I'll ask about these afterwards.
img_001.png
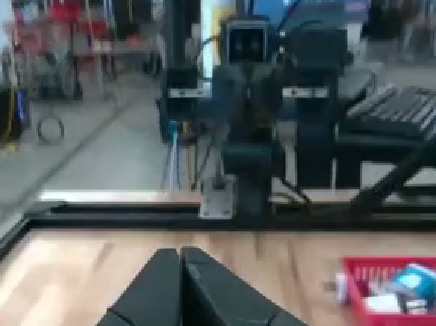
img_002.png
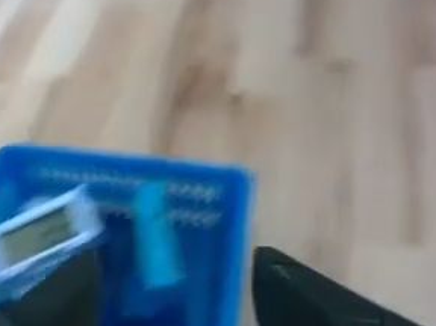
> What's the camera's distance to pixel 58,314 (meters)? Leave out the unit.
0.07
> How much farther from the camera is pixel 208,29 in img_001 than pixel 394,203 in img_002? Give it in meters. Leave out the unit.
0.83
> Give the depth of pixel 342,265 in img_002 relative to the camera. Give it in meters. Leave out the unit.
0.31
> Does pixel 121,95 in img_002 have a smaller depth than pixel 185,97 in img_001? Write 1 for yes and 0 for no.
1
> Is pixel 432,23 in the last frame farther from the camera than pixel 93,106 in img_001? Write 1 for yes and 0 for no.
0
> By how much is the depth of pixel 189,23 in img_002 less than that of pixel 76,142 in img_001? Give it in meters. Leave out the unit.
3.94
